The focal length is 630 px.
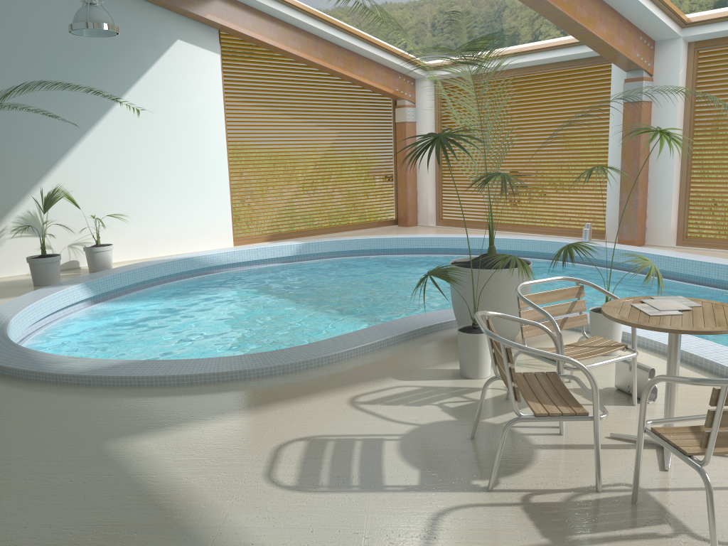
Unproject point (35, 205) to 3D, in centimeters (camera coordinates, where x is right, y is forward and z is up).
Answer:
(-467, 898, 97)

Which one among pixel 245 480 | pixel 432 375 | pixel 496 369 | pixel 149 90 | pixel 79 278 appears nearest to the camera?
pixel 245 480

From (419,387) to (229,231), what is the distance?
296 inches

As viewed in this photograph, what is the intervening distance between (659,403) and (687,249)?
21.3 feet

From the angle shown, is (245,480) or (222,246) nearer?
(245,480)

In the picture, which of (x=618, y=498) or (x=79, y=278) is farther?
(x=79, y=278)

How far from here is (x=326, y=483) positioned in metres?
3.00

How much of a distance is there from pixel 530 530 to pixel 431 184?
11.1 meters

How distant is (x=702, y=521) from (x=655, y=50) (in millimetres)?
8558

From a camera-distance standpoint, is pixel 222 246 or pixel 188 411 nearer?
pixel 188 411

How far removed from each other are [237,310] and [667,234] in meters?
6.55

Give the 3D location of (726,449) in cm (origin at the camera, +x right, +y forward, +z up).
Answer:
(142, 246, -69)

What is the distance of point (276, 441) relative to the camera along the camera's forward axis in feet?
11.4

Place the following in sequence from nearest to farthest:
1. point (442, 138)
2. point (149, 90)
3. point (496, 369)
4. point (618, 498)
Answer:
point (618, 498) < point (496, 369) < point (442, 138) < point (149, 90)

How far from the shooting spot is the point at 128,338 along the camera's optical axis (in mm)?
6541

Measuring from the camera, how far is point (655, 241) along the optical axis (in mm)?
9774

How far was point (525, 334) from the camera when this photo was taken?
3776 millimetres

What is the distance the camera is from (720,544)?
2.45m

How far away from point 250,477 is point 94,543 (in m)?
0.75

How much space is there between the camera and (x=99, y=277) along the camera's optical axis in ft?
26.9

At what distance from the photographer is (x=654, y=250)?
8915 mm

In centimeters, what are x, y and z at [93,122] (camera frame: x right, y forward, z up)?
(-401, 936, 223)

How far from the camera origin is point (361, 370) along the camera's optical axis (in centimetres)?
458
